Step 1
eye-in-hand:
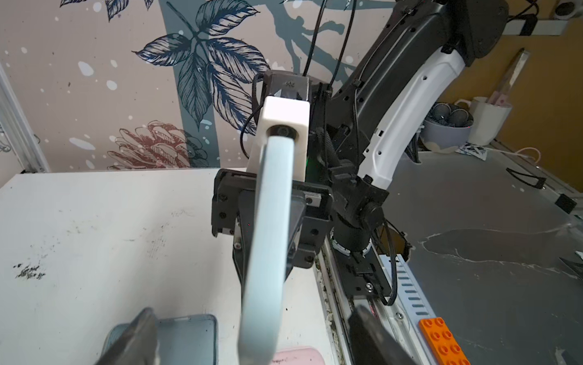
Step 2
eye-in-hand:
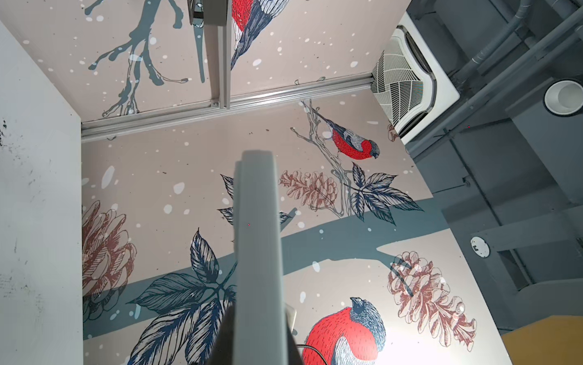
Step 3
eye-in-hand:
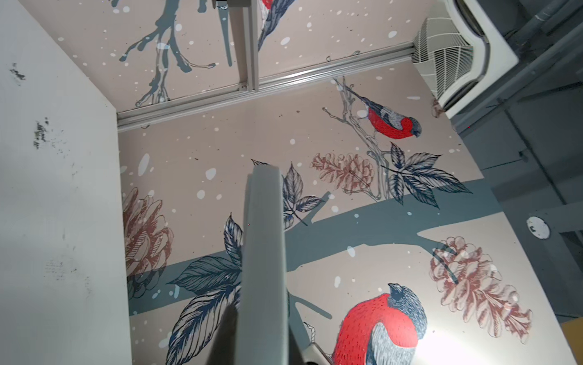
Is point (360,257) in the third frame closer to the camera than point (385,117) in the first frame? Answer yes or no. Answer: no
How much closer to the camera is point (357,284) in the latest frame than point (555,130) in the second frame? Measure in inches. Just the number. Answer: 42.4
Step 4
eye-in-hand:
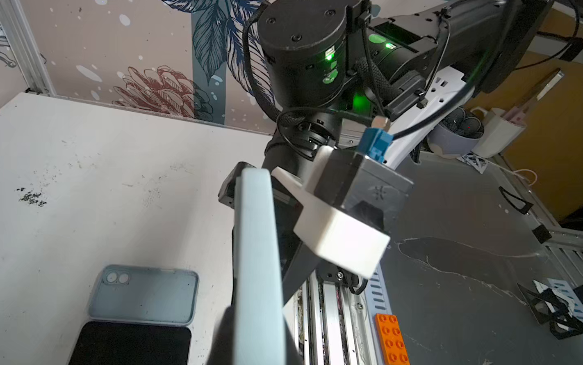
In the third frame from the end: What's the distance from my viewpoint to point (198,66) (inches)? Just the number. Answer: 27.4
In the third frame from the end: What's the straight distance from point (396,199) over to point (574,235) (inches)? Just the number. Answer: 62.1
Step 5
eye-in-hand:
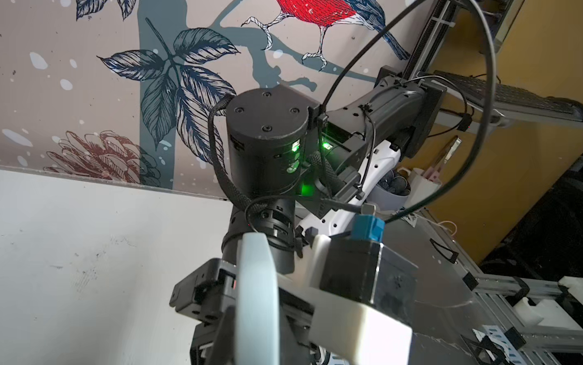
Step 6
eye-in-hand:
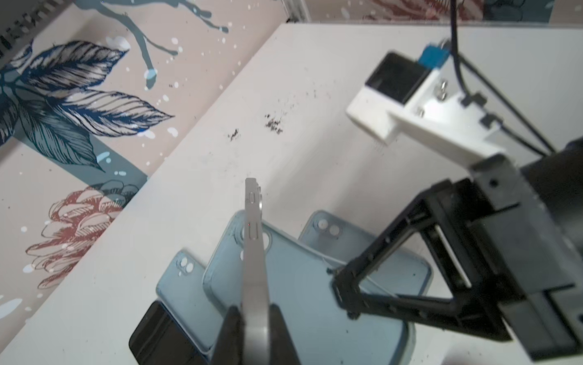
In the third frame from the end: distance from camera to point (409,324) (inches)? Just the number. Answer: 19.4
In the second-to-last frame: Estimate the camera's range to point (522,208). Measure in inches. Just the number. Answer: 46.3
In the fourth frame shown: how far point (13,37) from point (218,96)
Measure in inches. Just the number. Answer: 19.7
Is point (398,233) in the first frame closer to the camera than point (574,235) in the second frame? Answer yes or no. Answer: yes
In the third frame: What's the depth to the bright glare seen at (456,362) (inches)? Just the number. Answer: 27.4
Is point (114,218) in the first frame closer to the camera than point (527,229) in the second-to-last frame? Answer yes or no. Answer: yes
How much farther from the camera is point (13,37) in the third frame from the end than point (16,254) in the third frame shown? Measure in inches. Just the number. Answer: 8.7
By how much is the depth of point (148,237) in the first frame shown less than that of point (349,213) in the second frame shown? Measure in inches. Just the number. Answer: 11.8
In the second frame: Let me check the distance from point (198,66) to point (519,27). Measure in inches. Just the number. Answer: 78.8
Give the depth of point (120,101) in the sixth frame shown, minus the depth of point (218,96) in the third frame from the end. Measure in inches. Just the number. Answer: -6.8
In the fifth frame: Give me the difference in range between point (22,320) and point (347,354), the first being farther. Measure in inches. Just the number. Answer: 9.6
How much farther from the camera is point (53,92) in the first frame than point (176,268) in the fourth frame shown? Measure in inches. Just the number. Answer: 5.2
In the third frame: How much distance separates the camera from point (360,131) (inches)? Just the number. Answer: 32.7
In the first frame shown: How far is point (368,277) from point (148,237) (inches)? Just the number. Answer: 15.7
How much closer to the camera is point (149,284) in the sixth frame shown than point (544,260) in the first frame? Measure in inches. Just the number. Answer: 3.7
